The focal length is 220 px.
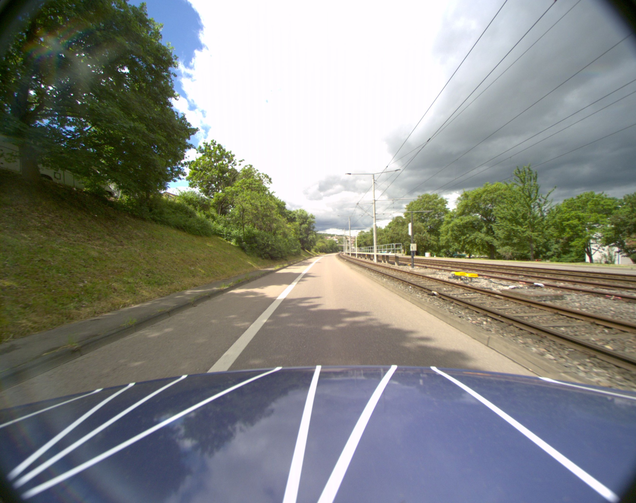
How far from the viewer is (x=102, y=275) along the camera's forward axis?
6.96m

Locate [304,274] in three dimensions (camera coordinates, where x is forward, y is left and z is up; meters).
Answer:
(16.03, 1.06, -1.48)

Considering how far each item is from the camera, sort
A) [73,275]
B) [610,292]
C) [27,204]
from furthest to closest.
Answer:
1. [27,204]
2. [610,292]
3. [73,275]

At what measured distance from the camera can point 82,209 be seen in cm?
1150

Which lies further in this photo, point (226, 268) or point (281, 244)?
point (281, 244)

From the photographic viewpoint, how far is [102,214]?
12.3m

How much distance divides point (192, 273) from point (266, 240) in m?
14.5

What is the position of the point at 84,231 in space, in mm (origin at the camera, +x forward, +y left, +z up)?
(9457, 9953, 962)

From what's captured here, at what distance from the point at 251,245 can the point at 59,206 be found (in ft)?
41.8

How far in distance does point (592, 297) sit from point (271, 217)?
74.2 ft

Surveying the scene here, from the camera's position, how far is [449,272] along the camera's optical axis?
13.8m

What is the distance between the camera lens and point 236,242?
23.1 meters

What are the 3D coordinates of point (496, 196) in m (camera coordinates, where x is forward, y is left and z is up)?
(33.77, -26.80, 8.74)

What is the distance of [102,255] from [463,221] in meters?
41.7

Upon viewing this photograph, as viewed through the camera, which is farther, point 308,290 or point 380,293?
point 308,290

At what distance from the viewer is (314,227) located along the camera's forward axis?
250 feet

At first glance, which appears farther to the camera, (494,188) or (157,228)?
(494,188)

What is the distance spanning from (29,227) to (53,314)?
553cm

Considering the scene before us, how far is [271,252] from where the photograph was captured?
25929 millimetres

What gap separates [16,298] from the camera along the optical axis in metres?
4.74

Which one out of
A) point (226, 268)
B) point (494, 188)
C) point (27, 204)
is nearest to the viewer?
point (27, 204)

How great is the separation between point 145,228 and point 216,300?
10.1 m

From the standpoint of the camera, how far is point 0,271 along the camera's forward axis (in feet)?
17.4
